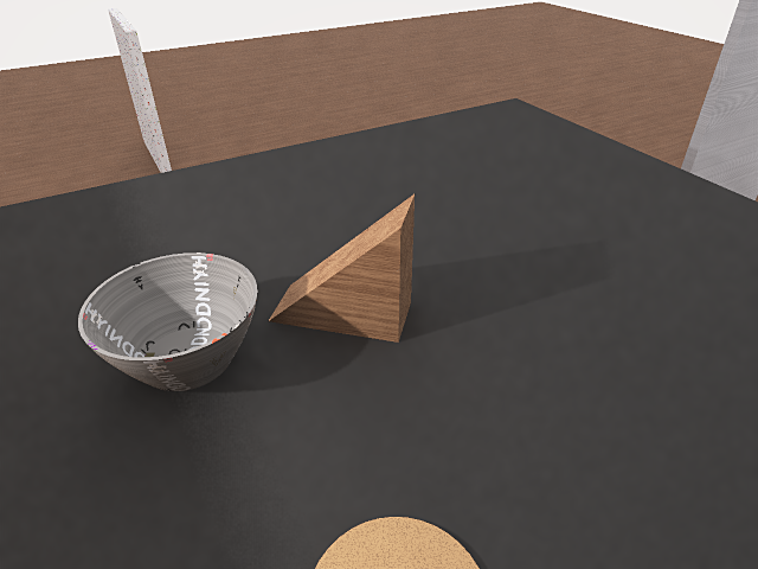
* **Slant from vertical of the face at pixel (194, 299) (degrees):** 28
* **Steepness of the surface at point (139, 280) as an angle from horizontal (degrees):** 71
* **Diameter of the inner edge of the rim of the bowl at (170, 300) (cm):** 12.4
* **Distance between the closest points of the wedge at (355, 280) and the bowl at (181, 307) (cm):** 3.3
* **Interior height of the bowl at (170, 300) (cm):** 5.8
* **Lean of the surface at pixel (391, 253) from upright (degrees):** 0
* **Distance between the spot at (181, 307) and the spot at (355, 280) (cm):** 15.9
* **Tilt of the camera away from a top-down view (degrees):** 53
